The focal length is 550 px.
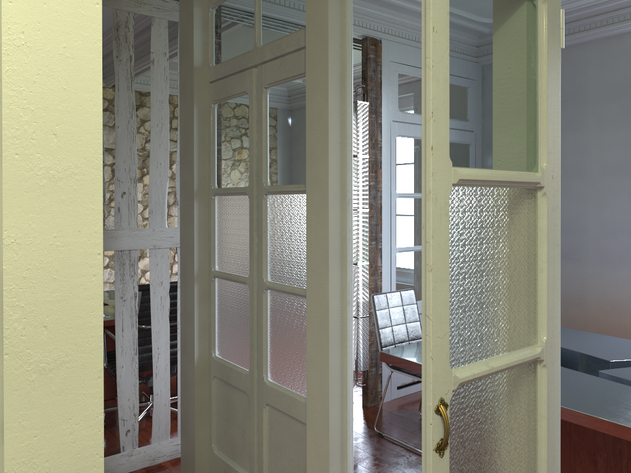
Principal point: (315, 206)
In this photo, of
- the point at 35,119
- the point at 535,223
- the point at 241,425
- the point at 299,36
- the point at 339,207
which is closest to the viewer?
the point at 35,119

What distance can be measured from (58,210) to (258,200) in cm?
192

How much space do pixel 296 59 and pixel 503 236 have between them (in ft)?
4.32

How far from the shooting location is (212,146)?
113 inches

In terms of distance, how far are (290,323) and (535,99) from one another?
1408mm

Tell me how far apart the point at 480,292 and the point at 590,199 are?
346 cm

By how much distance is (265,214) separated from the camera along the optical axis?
2483 millimetres

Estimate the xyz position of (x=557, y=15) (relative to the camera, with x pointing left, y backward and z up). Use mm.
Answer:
(-618, -1394, 486)

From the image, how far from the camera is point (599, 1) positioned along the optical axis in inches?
154

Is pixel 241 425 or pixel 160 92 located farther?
pixel 160 92

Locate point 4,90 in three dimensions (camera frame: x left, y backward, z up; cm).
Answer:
(32, -56, 12)

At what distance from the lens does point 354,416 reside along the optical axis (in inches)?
155

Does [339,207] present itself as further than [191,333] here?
No

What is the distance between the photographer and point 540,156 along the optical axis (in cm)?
137

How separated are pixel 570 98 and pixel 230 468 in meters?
3.63

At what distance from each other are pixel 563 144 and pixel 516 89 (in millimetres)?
3412

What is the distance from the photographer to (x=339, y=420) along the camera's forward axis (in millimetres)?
2016

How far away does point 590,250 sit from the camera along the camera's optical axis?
4.20m

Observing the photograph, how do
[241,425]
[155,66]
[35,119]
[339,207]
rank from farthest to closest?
1. [155,66]
2. [241,425]
3. [339,207]
4. [35,119]

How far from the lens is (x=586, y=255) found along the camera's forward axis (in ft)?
13.9

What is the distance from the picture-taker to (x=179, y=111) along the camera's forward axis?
3.25 meters

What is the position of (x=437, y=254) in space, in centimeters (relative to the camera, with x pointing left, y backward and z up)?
(-25, -111, -10)

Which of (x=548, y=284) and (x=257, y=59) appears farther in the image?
(x=257, y=59)
